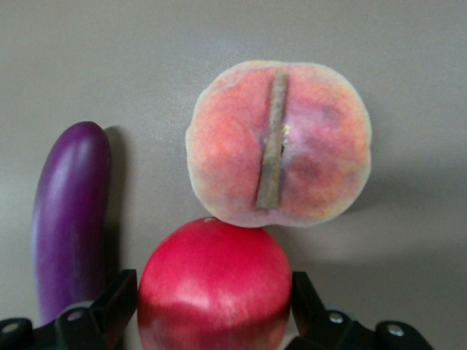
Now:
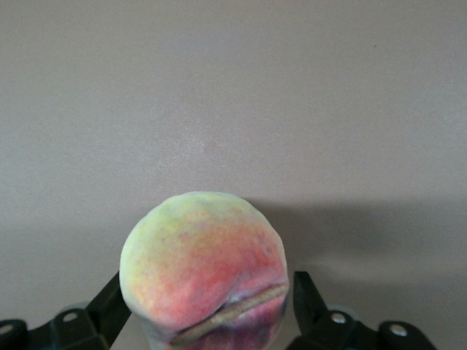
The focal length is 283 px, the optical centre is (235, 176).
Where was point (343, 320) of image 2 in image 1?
on the gripper
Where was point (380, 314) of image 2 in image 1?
[437, 181]
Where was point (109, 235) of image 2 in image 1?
[145, 147]
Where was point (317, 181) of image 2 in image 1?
[350, 49]
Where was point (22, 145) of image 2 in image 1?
[51, 75]
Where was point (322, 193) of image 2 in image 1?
[357, 61]
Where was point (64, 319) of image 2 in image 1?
on the gripper
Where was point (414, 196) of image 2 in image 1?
out of view
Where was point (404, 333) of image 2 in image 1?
on the gripper
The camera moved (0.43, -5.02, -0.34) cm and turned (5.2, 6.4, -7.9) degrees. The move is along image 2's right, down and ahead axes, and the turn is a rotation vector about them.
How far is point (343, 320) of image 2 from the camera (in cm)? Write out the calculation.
In image 1: it moves with the camera, so can't triangulate
Depth by eye ≈ 10.3 cm
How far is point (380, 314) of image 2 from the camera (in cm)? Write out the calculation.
In image 1: (437, 181)
Lens distortion: small
With the camera's turn undone = (437, 181) rotated by (-5.2, -6.4, 7.9) degrees = (390, 230)
Parallax in y = 230 − 314 = -84 px
Pixels from centre = 230 − 176 = 54 px
Depth = (focal length × move down − pixels from centre × move ahead) / parallax = (283 × (-5.02) − 54 × (-0.34)) / (-84) = (-1420.66 − (-18.36)) / (-84) = -1402.3 / (-84) = 16.7 cm
